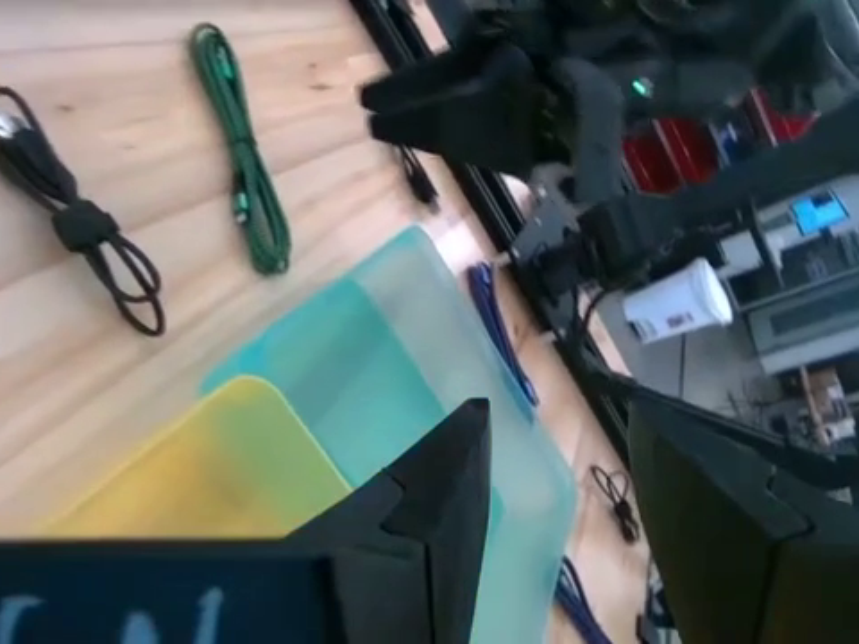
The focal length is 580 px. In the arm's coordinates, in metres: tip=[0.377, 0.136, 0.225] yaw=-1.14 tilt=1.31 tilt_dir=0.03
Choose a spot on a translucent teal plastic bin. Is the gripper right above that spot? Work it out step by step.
Translucent teal plastic bin: at (376, 356)
Spot straight below the gripper: (8, 635)
Offset right in the image ≈ 0.128 m
Offset up in the image ≈ 0.213 m
Image right, in the arm's axes = (cos(yaw), sin(yaw)) = (cos(-1.14), sin(-1.14)) = (0.418, -0.909)
Image up, in the arm's axes = (-sin(yaw), cos(yaw)) = (0.909, 0.418)
Move = offset right × image right + offset up × image up = 0.128 × (0.418, -0.909) + 0.213 × (0.909, 0.418) = (0.247, -0.027) m
Goal = tip + move = (0.377, 0.136) + (0.247, -0.027) = (0.624, 0.109) m
Distance to move = √(0.247² + (-0.027)²) = 0.248 m
Lined up (within 0.02 m)? 0.248 ≥ 0.02, so no
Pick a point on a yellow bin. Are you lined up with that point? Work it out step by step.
Yellow bin: at (233, 476)
Spot straight below the gripper: (8, 635)
Offset right in the image ≈ 0.052 m
Offset up in the image ≈ 0.082 m
Image right, in the arm's axes = (cos(yaw), sin(yaw)) = (cos(-1.14), sin(-1.14)) = (0.418, -0.909)
Image up, in the arm's axes = (-sin(yaw), cos(yaw)) = (0.909, 0.418)
Move = offset right × image right + offset up × image up = 0.052 × (0.418, -0.909) + 0.082 × (0.909, 0.418) = (0.096, -0.013) m
Goal = tip + move = (0.377, 0.136) + (0.096, -0.013) = (0.473, 0.123) m
Distance to move = √(0.096² + (-0.013)²) = 0.097 m
Lined up (within 0.02 m)? 0.097 ≥ 0.02, so no
